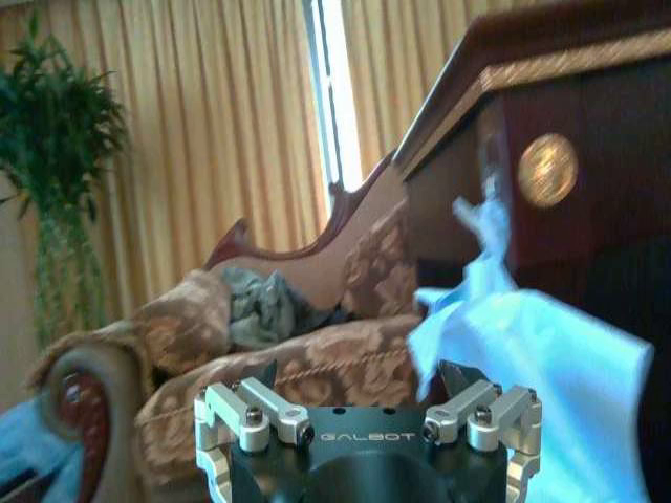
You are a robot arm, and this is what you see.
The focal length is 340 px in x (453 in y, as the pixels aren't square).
Q1. What's the camera's distance to the surface at [177, 168]?
A1. 8.3 feet

Q2. Which has the larger distance to the camera, the surface at [294, 123] or the surface at [144, 469]?
A2. the surface at [294, 123]

Q3. Can you tell how far the surface at [128, 403] is from the camera?
A3. 3.5 feet

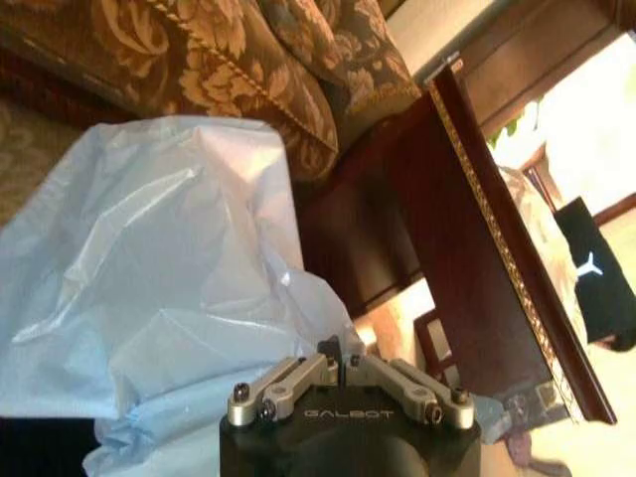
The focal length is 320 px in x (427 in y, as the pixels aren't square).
Q4. What's the camera's distance to the surface at [495, 227]?
A4. 1.7 feet

Q5. Which has the larger distance to the camera, the surface at [476, 36] or the surface at [196, 43]?
A5. the surface at [476, 36]

Q6. Can you tell how far the surface at [594, 329] is from the camera?
A6. 3.6 feet

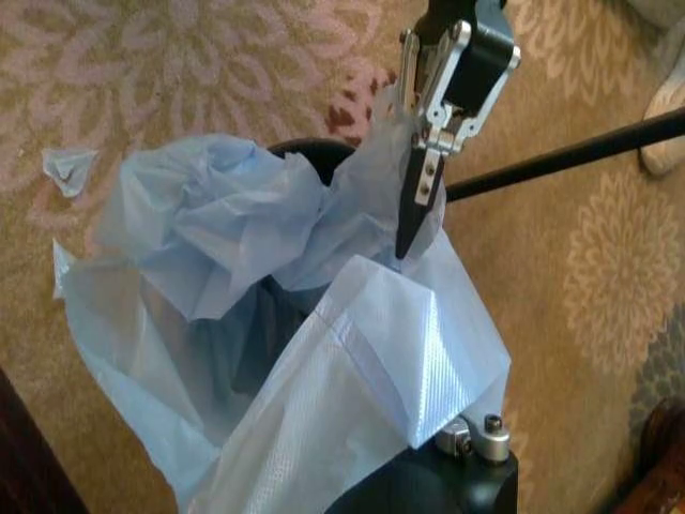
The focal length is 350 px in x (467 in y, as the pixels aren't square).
Q7. What's the camera's distance to the surface at [485, 289]?
A7. 2.1 feet

Q8. Which has the larger distance to the camera, the surface at [544, 196] or the surface at [389, 61]?
A8. the surface at [544, 196]

Q9. Can you tell how far the surface at [617, 487] is from the camera?
A9. 2.6 feet

